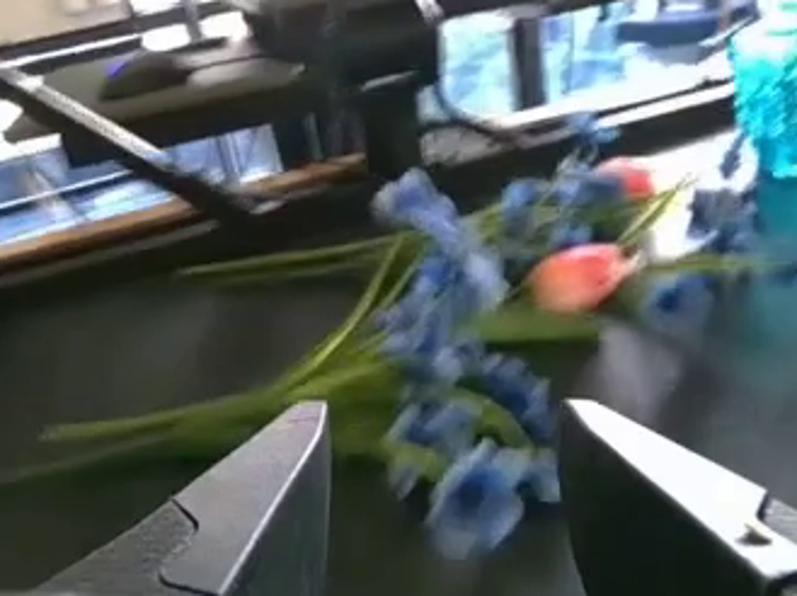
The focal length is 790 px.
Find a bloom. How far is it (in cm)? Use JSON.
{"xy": [572, 282], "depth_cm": 39.8}
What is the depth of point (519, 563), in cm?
27.0
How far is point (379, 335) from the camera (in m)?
0.367
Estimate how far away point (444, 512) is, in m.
0.253
